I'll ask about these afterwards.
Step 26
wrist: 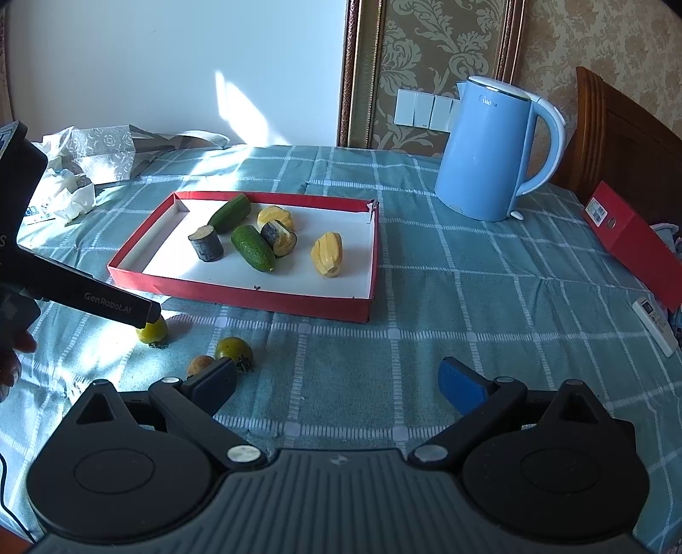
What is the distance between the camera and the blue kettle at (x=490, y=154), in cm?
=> 43.4 cm
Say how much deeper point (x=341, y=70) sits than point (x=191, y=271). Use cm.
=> 23.2 cm
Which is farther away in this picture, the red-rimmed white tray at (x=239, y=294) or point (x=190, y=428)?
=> The red-rimmed white tray at (x=239, y=294)
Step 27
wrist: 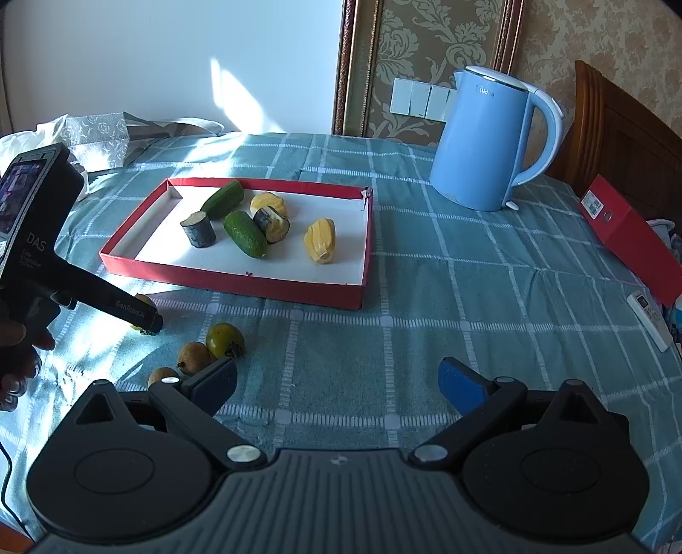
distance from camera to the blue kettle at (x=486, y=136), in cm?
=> 42.1 cm
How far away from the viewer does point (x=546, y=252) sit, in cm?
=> 43.7 cm
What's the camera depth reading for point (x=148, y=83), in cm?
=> 64.9 cm
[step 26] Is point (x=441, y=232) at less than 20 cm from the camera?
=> No
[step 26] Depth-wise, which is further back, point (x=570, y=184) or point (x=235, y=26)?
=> Point (x=570, y=184)
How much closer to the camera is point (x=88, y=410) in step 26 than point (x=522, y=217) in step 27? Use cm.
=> 43.9 cm
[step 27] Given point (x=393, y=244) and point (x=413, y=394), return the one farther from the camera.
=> Point (x=393, y=244)
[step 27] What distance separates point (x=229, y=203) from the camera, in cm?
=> 41.0 cm
